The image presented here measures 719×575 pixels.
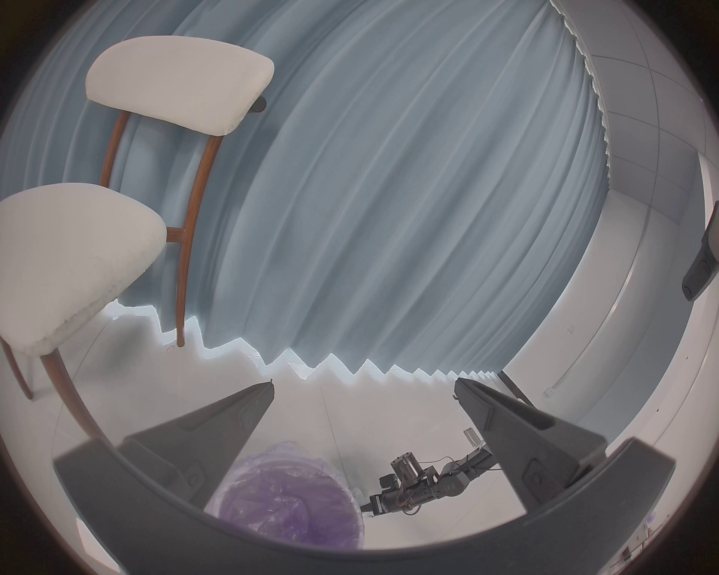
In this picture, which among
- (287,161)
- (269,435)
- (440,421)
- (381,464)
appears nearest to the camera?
(287,161)

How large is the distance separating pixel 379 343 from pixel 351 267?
0.340 meters

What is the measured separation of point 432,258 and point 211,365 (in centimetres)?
82.0

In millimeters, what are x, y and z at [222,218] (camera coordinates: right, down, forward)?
(-351, -178, 414)

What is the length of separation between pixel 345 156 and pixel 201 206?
0.370 m

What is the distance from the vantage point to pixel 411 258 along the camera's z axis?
66.9 centimetres

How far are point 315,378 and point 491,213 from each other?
0.968m

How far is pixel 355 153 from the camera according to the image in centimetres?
40.8

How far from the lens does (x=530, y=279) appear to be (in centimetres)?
100.4

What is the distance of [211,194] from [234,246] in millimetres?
141

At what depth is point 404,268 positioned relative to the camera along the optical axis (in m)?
0.682

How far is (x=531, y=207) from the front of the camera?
69.0cm

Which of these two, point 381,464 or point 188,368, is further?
point 381,464

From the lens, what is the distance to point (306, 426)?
0.522 m

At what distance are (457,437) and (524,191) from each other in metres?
1.211

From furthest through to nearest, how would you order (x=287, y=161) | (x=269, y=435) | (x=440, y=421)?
(x=440, y=421)
(x=269, y=435)
(x=287, y=161)

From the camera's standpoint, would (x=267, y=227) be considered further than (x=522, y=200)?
No

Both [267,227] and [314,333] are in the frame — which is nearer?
[267,227]

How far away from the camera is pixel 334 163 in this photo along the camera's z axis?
43.0cm

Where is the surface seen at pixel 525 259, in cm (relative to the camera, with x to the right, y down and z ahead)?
(92.2, -15.7, 86.8)

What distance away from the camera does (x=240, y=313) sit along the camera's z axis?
1.856 ft

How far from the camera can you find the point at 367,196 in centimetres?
52.6

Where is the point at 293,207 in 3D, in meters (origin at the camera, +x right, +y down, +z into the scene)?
(-0.178, -0.216, 0.484)
